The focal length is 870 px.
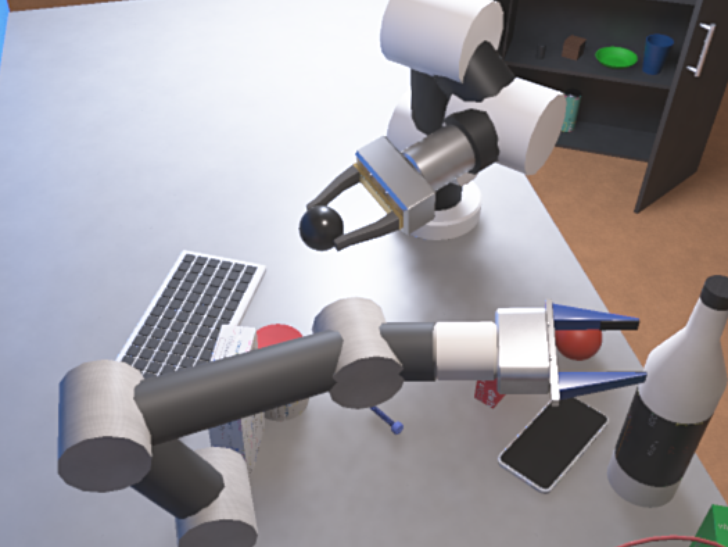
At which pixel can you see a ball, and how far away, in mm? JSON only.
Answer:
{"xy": [321, 228], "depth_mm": 1057}

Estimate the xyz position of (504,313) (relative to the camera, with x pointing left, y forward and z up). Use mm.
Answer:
(-122, 772, -35)

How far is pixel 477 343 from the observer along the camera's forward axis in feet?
2.47

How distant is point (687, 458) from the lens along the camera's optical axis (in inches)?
36.58

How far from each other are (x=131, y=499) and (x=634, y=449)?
55.5 centimetres

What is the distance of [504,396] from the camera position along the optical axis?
1.09 meters

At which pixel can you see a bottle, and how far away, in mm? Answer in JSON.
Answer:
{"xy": [674, 403], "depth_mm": 867}

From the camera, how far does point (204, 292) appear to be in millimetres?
1197

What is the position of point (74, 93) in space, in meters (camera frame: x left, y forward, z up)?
(0.545, 1.612, 0.338)

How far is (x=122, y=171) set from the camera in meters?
1.43

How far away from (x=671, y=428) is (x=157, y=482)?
0.52 metres

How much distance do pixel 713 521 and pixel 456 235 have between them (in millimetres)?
590

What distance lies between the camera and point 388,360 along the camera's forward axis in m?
0.75

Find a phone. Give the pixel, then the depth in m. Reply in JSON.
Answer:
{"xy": [552, 443], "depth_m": 1.033}

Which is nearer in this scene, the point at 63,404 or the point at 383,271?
the point at 63,404

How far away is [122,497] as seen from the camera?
0.97 m

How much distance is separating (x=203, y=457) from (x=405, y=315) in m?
0.49

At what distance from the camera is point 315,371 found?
2.416 feet
